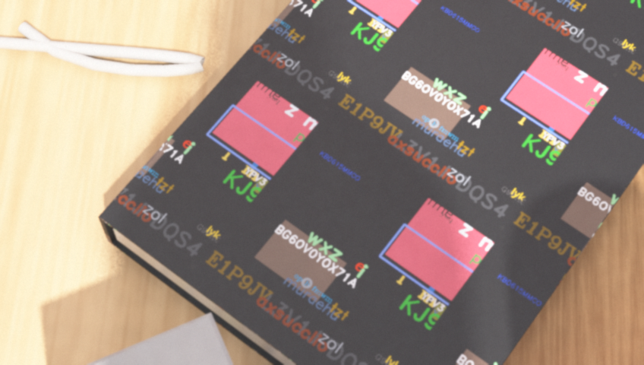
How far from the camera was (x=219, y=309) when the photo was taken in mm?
363

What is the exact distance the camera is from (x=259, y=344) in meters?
0.365

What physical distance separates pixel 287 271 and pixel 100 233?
0.222 ft

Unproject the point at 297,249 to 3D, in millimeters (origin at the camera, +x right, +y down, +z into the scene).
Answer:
(-7, 20, 357)

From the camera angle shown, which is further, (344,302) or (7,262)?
(7,262)

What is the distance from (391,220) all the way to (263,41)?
2.93 inches

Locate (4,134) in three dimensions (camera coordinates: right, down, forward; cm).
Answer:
(-10.6, -1.6, 39.4)

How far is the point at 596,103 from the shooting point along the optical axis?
0.380 m

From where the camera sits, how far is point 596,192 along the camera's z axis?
36.7 cm

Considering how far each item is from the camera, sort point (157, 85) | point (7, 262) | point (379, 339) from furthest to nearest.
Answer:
point (157, 85), point (7, 262), point (379, 339)

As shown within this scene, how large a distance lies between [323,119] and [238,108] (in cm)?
2.7

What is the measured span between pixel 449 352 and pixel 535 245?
4.4cm

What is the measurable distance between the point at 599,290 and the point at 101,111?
0.176 m

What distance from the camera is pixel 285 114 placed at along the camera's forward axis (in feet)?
1.232

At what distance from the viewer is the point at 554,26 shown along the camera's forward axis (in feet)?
1.283

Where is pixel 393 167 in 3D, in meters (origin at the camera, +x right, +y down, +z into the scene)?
(0.022, -0.005, 0.369)

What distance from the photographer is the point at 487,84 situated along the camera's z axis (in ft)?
1.252

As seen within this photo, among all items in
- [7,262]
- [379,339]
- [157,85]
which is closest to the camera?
[379,339]

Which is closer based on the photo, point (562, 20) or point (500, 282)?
point (500, 282)

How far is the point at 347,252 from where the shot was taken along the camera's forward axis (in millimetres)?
357

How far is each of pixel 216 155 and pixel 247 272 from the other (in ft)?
0.131

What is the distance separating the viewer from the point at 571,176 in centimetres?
36.9

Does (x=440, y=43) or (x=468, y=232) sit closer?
(x=468, y=232)
